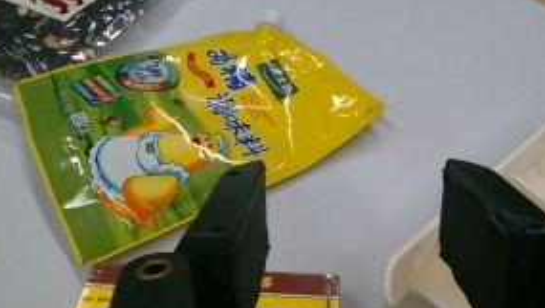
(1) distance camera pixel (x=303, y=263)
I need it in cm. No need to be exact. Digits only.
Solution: 23
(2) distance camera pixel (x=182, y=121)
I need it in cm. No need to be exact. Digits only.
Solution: 27
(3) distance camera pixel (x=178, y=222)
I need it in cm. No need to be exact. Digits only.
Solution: 24
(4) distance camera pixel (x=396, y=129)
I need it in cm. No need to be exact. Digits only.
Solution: 29
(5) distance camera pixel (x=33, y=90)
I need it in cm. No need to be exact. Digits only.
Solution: 29
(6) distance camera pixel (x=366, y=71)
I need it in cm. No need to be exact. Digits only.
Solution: 33
